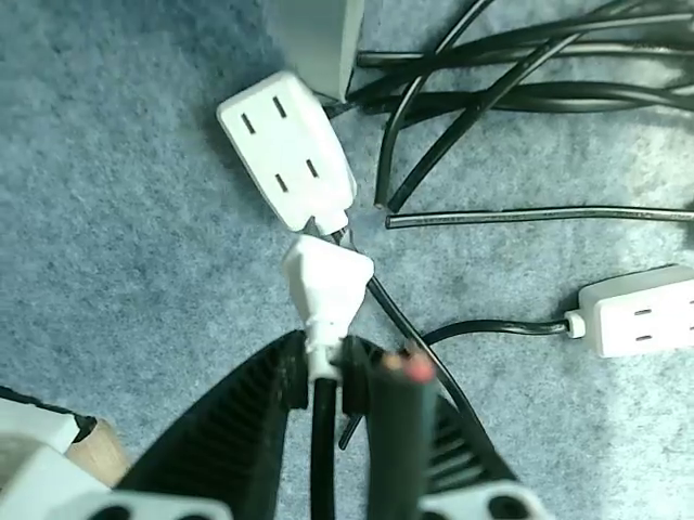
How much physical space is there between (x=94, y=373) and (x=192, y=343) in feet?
0.137

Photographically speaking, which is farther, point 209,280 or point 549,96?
point 209,280

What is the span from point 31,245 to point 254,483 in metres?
0.151

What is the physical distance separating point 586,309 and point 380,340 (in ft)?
0.284

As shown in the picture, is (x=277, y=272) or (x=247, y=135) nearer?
(x=247, y=135)

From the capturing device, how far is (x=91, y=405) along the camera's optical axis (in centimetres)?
20.7

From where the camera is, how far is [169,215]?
0.183 metres

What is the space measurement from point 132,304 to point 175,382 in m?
0.039

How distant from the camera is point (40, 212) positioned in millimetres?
178

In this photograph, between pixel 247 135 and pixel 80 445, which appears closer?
pixel 247 135

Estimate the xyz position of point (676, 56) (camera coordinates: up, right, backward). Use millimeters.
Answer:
(74, 116, -178)

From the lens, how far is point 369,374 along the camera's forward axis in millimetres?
111

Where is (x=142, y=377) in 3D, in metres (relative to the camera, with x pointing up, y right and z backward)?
(-0.049, -0.090, -0.205)

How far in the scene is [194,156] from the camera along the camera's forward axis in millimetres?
177

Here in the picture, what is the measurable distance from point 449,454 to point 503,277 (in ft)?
0.424

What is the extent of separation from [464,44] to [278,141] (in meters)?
0.068

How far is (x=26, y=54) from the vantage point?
159 mm

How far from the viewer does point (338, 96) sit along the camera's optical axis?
0.160 metres

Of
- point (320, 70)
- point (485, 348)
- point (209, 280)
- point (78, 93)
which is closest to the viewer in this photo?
point (320, 70)

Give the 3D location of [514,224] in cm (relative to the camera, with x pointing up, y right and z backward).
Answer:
(1.5, 6.3, -19.8)

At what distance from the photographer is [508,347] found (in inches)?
8.60

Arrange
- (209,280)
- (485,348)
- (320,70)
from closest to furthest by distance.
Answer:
(320,70)
(209,280)
(485,348)

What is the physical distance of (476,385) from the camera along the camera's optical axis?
0.224m
